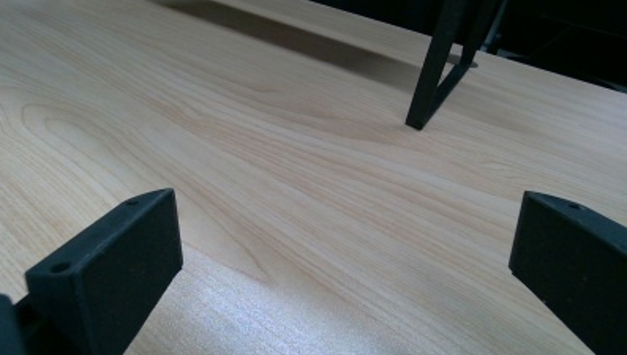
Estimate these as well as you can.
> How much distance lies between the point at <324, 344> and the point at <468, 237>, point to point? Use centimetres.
approx 11.7cm
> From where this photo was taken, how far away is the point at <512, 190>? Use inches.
It's about 10.2in away.
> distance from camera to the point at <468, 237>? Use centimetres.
About 20.8cm from the camera.
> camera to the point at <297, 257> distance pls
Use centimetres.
The depth is 17.4cm.
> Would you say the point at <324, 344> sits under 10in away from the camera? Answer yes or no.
Yes
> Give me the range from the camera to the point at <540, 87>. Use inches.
The depth is 19.4in.
